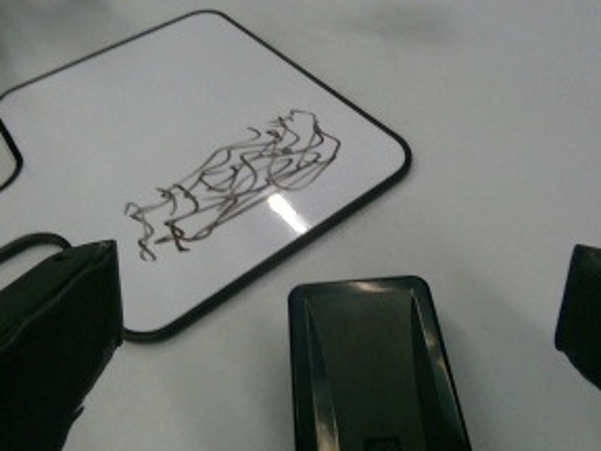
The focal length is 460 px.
Query: i need the depth for the point at [153, 253]
[inches] Round it. Reply in plain English.
Result: Roughly 8 inches from the viewpoint.
Query: Distance from camera to the point at [399, 7]: does it exceed 20 inches?
Result: No
Query: Could you tell me how far apart the point at [543, 140] and the point at [153, 253] really are? [inches] Round it. Reply in plain English.
Result: They're about 8 inches apart.
Query: Would you say the point at [23, 49] is behind the point at [195, 278], depth-wise, from the camera's view?
Result: Yes
Query: If I'm looking through this camera, how far away is the point at [543, 140]? [inches] Round it. Reply in plain English.
Result: Maybe 9 inches.
